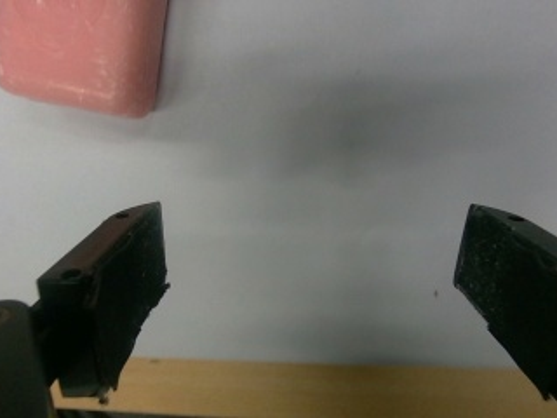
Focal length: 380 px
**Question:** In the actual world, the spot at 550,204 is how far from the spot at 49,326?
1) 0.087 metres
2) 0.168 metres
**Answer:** 2

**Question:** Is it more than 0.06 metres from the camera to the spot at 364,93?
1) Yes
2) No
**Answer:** 1

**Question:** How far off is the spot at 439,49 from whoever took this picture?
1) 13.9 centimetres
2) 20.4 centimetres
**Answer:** 1

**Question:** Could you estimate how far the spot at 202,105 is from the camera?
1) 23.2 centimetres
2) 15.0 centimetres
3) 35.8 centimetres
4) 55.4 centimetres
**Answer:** 2

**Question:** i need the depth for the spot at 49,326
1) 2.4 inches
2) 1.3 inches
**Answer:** 1

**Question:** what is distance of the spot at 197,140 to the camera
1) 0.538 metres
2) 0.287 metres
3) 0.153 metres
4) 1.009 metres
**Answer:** 3

